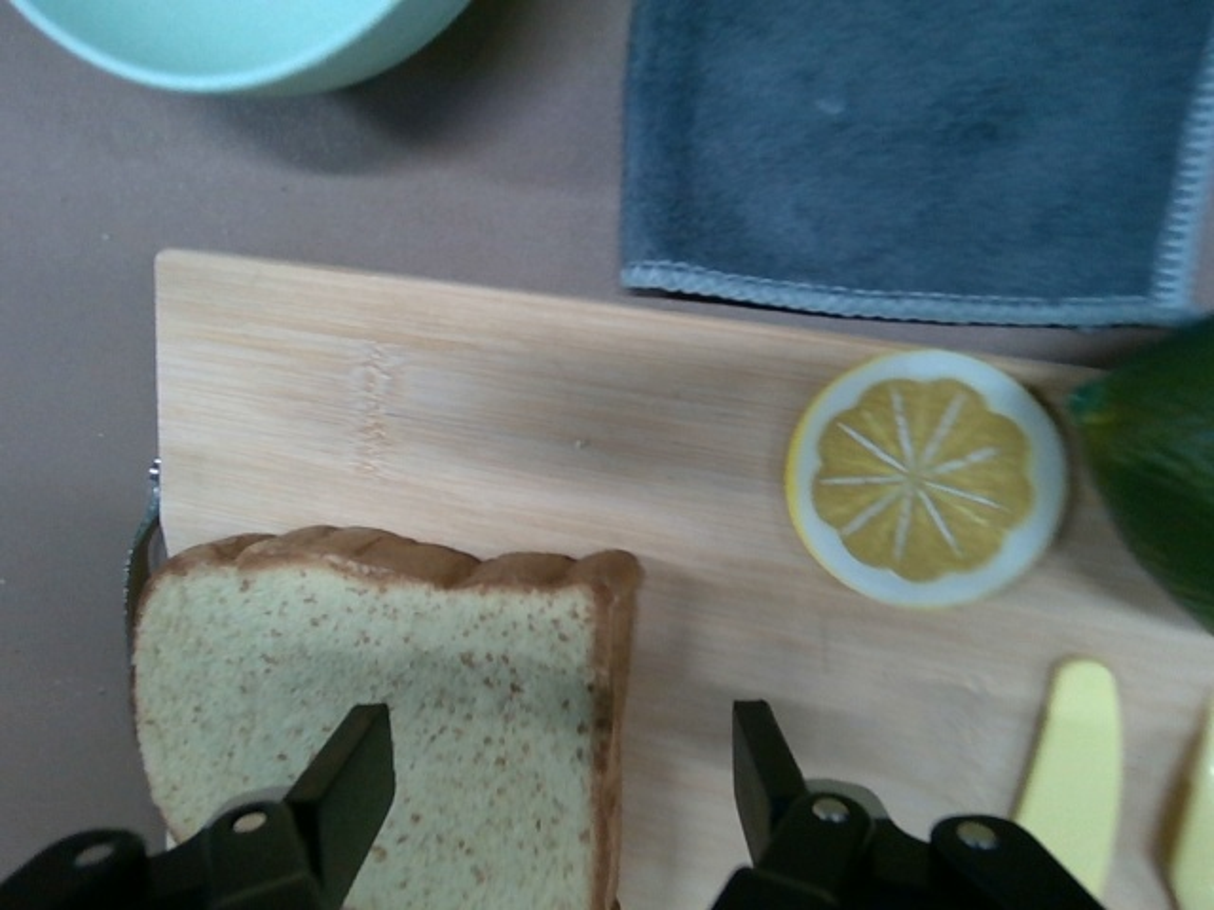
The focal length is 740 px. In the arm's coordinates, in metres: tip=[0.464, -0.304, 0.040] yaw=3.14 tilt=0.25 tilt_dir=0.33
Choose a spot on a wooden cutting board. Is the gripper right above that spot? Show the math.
Wooden cutting board: pixel (482, 421)
Spot straight below the gripper: (579, 694)
Error right in the picture ≈ -0.029 m
Error up in the picture ≈ 0.063 m
Picture right, in the arm's axes = (cos(yaw), sin(yaw)) = (cos(3.14), sin(3.14)) = (-1.000, 0.002)
Picture up, in the arm's axes = (-sin(yaw), cos(yaw)) = (-0.002, -1.000)
Move = error right × picture right + error up × picture up = -0.029 × (-1.000, 0.002) + 0.063 × (-0.002, -1.000) = (0.029, -0.063) m
New position = tip + move = (0.464, -0.304) + (0.029, -0.063) = (0.493, -0.367) m
Distance to move = √(0.029² + (-0.063)²) = 0.069 m
Lined up (within 0.02 m)? 0.069 ≥ 0.02, so no
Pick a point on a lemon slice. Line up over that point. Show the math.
Lemon slice: pixel (924, 473)
Spot straight below the gripper: (579, 694)
Error right in the picture ≈ 0.076 m
Error up in the picture ≈ 0.055 m
Picture right, in the arm's axes = (cos(yaw), sin(yaw)) = (cos(3.14), sin(3.14)) = (-1.000, 0.002)
Picture up, in the arm's axes = (-sin(yaw), cos(yaw)) = (-0.002, -1.000)
Move = error right × picture right + error up × picture up = 0.076 × (-1.000, 0.002) + 0.055 × (-0.002, -1.000) = (-0.076, -0.055) m
New position = tip + move = (0.464, -0.304) + (-0.076, -0.055) = (0.388, -0.359) m
Distance to move = √((-0.076)² + (-0.055)²) = 0.094 m
Lined up before moving (within 0.02 m)? 0.094 ≥ 0.02, so no
